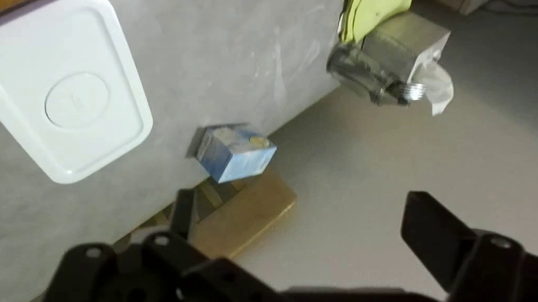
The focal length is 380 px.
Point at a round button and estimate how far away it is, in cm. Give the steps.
Location: (76, 102)
Edges: (46, 112), (107, 89)
Apparent size = sqrt((107 - 46)^2 + (112 - 89)^2) = 65 px
True size ≈ 4.8 cm
Distance from the camera = focal length * true size / apparent size = 380 * 4.8 / 65 = 28.1 cm
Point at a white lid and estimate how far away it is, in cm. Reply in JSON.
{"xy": [50, 71], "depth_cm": 26.7}
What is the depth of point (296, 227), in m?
0.85
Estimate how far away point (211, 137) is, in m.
0.70
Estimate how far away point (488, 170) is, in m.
0.86
